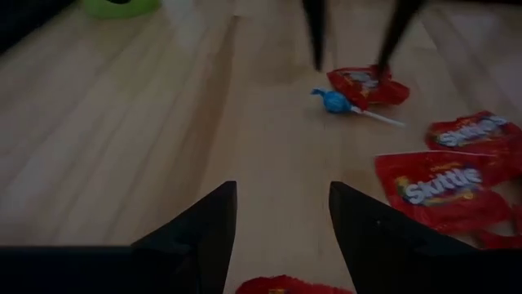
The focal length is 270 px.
- Does the red candy packet at [352, 81] lie on the left-hand or right-hand side of the gripper? Reply in plain English.
- The red candy packet at [352, 81] is positioned to the gripper's right.
- Still short of the red candy packet at [352, 81] after the jaws advance 80 millimeters straight ahead? Reply YES or NO.
- YES.
